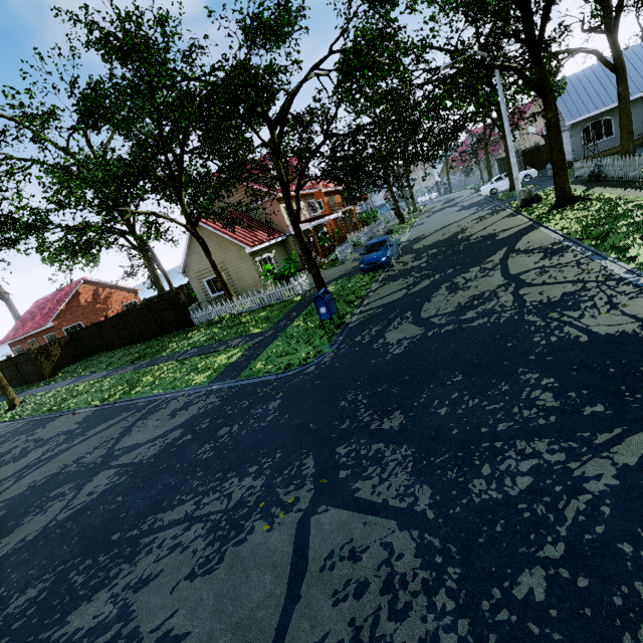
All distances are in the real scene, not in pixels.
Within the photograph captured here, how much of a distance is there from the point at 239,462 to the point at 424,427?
129 inches

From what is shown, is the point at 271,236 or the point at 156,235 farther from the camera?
the point at 271,236

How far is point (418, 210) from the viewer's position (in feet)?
151

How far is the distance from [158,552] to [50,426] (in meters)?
11.4

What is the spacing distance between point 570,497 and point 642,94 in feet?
107

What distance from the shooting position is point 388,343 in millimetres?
8117

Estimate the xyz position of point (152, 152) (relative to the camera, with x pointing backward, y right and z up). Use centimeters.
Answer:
(-2014, -1061, 1061)

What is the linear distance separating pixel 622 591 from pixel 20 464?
13.7 metres

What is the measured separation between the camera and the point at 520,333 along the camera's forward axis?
20.6 ft

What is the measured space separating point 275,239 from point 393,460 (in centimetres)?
2169

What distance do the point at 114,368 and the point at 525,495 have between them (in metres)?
20.5

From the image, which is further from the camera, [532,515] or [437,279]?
[437,279]

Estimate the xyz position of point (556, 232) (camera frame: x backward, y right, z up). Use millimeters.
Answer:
(-11734, 8562, 3245)

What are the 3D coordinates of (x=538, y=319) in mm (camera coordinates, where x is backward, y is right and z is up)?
(-6504, 4380, 30)

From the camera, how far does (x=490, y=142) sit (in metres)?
63.3

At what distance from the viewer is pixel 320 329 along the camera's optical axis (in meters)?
11.1

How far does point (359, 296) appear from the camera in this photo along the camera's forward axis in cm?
1300

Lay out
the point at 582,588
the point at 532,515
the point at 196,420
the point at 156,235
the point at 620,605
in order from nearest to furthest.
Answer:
the point at 620,605
the point at 582,588
the point at 532,515
the point at 196,420
the point at 156,235

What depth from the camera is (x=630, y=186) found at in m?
13.5

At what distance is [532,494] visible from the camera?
10.9ft

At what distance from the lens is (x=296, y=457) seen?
5.27 meters

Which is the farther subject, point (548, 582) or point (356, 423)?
point (356, 423)

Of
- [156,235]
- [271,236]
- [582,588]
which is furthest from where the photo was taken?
[271,236]
